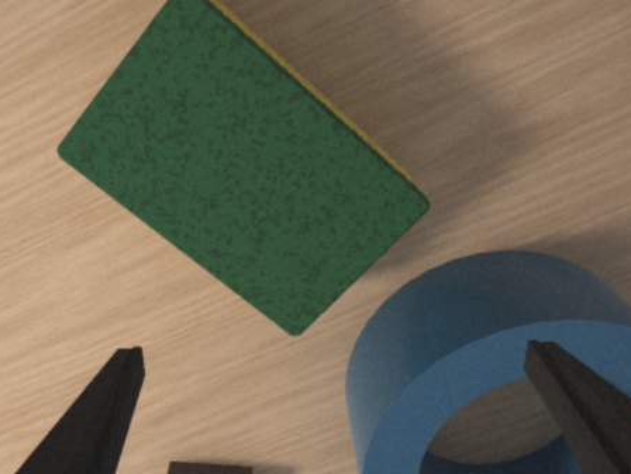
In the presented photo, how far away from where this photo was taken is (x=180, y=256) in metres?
0.208

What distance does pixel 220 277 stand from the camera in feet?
0.582

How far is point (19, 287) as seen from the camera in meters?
0.209

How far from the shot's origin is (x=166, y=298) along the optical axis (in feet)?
0.701

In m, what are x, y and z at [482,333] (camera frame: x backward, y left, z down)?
(-0.172, -0.046, 0.027)

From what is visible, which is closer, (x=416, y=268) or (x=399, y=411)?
(x=399, y=411)

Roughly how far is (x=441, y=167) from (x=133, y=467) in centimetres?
16.8

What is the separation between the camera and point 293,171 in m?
0.167

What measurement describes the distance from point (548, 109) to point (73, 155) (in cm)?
14.5

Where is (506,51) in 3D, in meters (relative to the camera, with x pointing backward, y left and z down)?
(-0.190, -0.058, -0.057)

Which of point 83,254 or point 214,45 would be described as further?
point 83,254

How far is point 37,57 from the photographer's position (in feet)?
0.592

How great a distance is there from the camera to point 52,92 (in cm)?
18.5

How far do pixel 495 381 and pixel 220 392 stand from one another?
0.104m

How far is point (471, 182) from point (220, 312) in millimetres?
98

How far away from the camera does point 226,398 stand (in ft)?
0.758

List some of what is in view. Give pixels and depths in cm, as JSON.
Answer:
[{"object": "sponge", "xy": [241, 162], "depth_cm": 16.5}]
